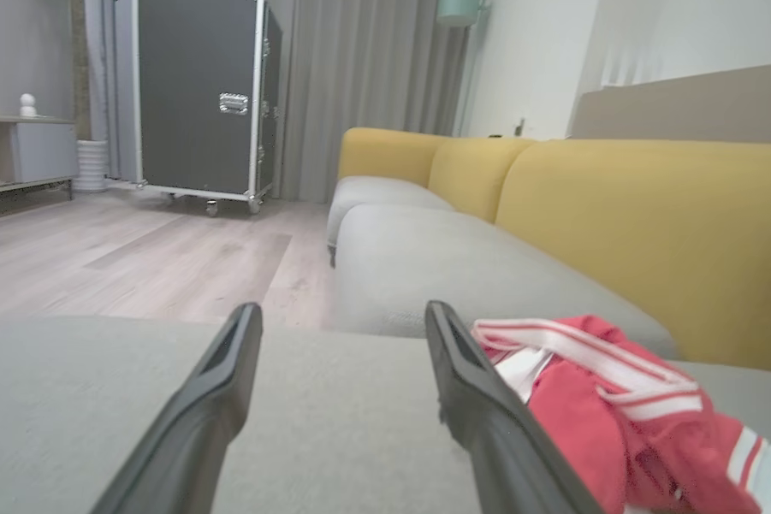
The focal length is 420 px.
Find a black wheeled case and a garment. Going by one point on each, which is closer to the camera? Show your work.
Black wheeled case: at (204, 91), depth ≈ 239.0 cm
Garment: at (632, 434), depth ≈ 24.5 cm
Comparison: 24.5 < 239.0
Answer: garment
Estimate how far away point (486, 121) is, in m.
2.77
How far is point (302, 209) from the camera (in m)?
3.25
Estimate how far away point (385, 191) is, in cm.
201.4
